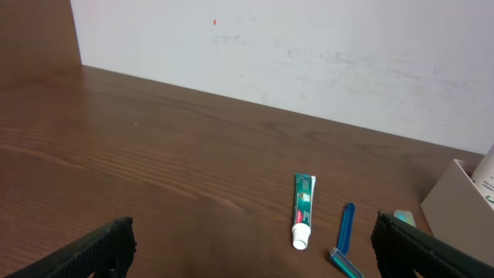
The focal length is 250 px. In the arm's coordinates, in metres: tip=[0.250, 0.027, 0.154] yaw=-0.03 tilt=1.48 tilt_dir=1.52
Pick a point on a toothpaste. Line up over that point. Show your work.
Toothpaste: at (304, 180)
Where the gripper would land: below the picture
Error right in the picture ≈ 0.111 m
Error up in the picture ≈ 0.223 m
Picture right, in the arm's axes = (cos(yaw), sin(yaw)) = (cos(-0.03), sin(-0.03)) = (1.000, -0.030)
Picture up, in the arm's axes = (-sin(yaw), cos(yaw)) = (0.030, 1.000)
Move = error right · picture right + error up · picture up = 0.111 · (1.000, -0.030) + 0.223 · (0.030, 1.000) = (0.118, 0.220) m
Target = tip + move = (0.250, 0.027) + (0.118, 0.220) = (0.368, 0.247) m
Distance to move = √(0.118² + 0.220²) = 0.250 m
Lined up to begin with (within 0.02 m)? 0.250 ≥ 0.02, so no
